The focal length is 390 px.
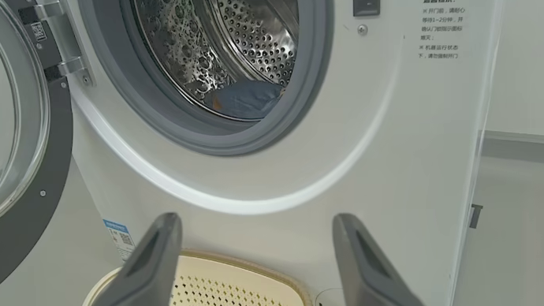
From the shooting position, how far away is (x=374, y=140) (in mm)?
367

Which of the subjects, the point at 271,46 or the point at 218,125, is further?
the point at 271,46

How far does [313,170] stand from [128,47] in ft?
0.944

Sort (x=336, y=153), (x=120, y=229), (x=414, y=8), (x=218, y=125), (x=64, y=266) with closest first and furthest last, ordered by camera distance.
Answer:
(x=414, y=8), (x=336, y=153), (x=218, y=125), (x=120, y=229), (x=64, y=266)

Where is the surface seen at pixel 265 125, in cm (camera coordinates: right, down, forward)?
(-0.9, -2.9, 43.1)

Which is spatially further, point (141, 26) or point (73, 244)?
point (73, 244)

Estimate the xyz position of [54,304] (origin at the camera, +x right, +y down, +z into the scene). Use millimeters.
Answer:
(-415, 284, 670)

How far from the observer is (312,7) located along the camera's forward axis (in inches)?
14.13

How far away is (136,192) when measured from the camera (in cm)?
55.2

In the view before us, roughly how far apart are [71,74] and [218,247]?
0.308 meters

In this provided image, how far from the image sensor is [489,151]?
97.8 centimetres

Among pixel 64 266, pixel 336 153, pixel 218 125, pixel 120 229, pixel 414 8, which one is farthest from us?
pixel 64 266

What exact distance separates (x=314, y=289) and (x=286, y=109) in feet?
0.758

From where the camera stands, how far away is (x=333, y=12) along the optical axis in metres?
0.359

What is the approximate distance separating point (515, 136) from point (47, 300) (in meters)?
1.048

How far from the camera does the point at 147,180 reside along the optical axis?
52.9 cm

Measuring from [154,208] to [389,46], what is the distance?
37.3cm

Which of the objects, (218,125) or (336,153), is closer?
(336,153)

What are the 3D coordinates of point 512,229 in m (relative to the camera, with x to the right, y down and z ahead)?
(0.445, 0.144, 0.736)

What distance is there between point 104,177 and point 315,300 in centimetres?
35.9

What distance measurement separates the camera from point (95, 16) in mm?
476

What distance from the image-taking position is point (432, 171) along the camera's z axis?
358mm

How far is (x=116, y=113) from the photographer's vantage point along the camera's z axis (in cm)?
53.3
